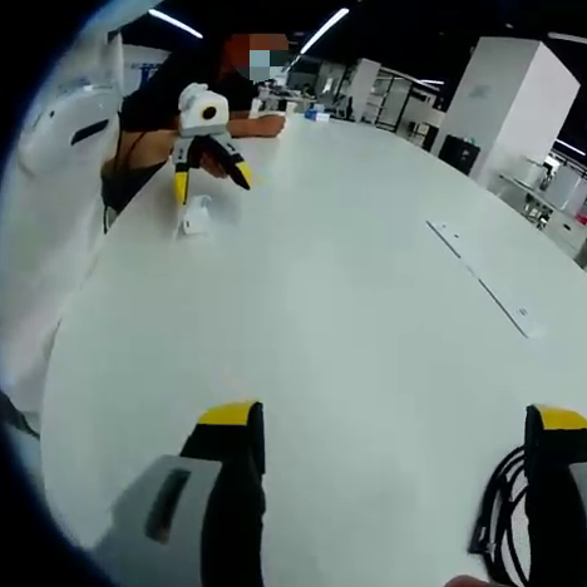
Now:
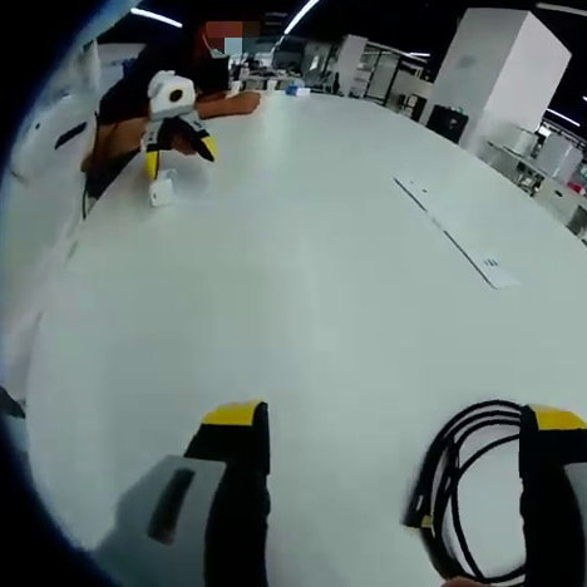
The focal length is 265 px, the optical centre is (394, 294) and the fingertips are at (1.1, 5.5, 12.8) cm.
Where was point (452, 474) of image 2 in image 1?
[506, 507]
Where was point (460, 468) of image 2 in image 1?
[513, 502]
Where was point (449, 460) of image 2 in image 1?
[504, 497]
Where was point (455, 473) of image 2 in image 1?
[509, 506]
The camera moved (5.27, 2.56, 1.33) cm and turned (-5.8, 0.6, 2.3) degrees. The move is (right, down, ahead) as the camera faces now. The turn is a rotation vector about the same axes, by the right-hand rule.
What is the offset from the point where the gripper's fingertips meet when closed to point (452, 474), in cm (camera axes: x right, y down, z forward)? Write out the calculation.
In image 1: (506, 507)
Lens distortion: too large to triangulate
Depth by eye ~ 14.1 cm
Right of the camera ~ 3.8 cm
Down from the camera ~ 11.7 cm
Offset = (right, down, depth) - fingertips = (3.8, 11.7, 14.1) - (1.1, 5.5, 12.8) = (2.7, 6.2, 1.3) cm
Between the fingers? no
